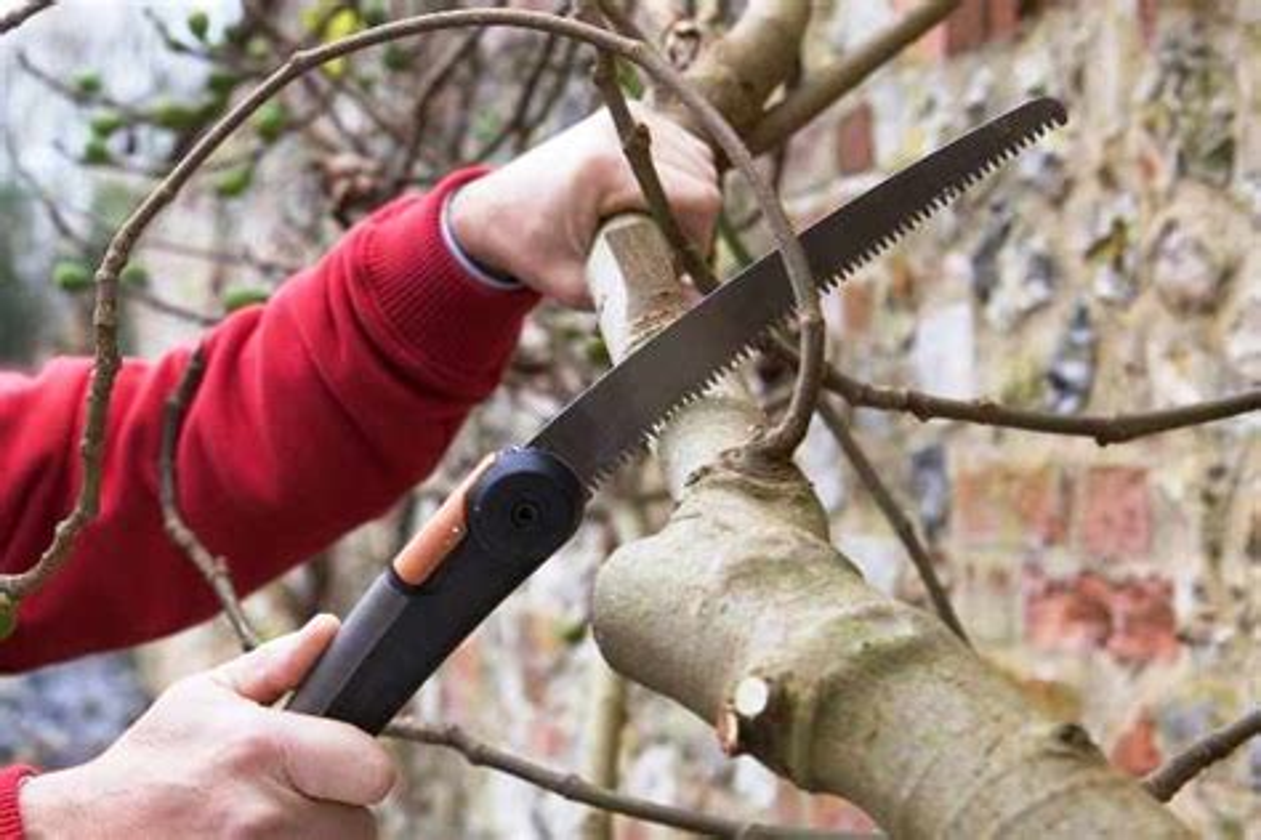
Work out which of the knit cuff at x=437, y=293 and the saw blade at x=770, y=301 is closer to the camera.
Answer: The saw blade
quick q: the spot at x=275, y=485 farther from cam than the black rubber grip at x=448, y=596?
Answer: Yes
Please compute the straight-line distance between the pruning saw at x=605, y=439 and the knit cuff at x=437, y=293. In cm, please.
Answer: Approximately 61.8 centimeters
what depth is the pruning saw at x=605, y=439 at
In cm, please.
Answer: Approximately 120.8 centimeters
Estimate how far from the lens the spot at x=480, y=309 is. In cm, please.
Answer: Approximately 182.1 centimeters
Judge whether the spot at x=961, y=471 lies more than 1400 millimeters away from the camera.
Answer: Yes
